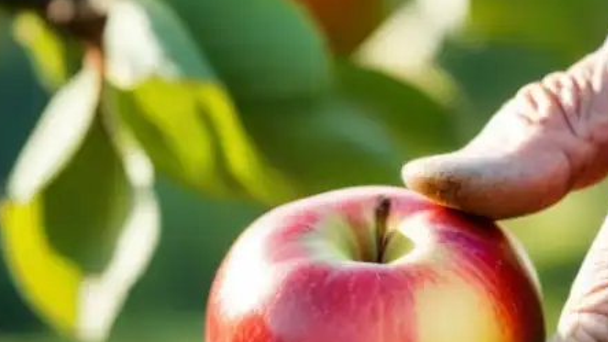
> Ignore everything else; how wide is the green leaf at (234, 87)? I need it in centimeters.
5.0 cm, roughly.
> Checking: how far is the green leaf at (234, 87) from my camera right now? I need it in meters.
It's 0.608 m away.
